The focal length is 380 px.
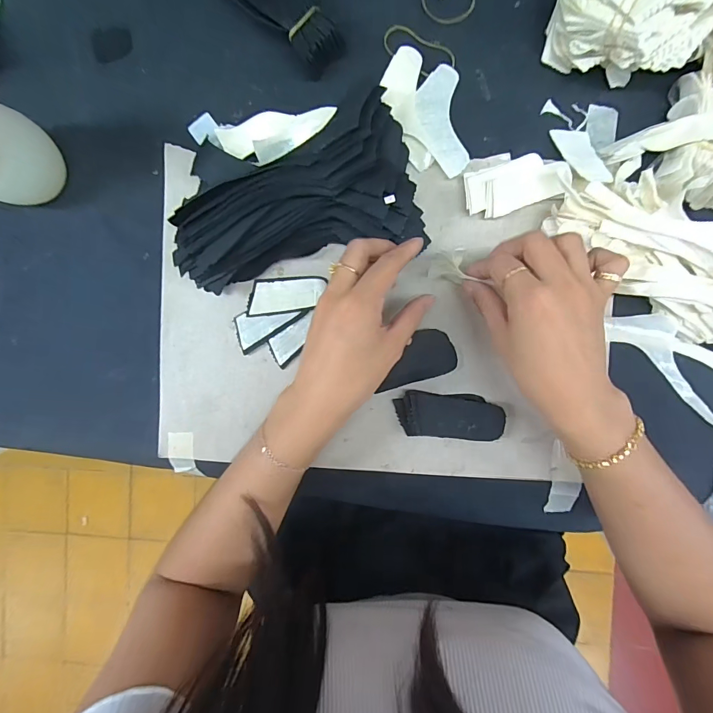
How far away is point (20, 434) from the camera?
1.191ft

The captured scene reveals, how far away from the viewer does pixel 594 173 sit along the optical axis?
29.3 centimetres

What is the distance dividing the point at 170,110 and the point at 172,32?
0.224ft

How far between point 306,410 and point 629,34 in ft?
1.11

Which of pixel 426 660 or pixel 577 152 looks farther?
pixel 577 152

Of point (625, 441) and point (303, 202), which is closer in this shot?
point (625, 441)

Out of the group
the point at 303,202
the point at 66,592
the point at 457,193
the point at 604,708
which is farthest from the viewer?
the point at 66,592

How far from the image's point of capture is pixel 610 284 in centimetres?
25.9

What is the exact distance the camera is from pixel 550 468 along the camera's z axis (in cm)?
32.9

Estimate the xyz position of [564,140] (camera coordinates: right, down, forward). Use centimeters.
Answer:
(17.0, -17.7, 31.4)

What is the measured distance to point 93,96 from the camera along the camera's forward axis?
0.34 meters

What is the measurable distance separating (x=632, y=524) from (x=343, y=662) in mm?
209

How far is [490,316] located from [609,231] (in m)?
0.11

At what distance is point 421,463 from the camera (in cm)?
33.3

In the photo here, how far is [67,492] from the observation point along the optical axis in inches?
44.57

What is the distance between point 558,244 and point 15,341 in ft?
1.55

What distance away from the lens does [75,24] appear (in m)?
0.35

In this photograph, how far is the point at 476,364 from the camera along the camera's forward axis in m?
0.33

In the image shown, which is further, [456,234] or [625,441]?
[456,234]

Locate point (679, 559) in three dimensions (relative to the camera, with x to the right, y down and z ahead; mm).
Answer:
(212, 133, 251)

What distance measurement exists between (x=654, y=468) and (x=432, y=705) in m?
0.20

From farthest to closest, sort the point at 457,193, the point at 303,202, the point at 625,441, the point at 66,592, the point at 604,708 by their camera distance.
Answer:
the point at 66,592 > the point at 457,193 > the point at 303,202 > the point at 625,441 > the point at 604,708

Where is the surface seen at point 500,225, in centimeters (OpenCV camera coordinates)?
(12.2, -11.1, 32.4)
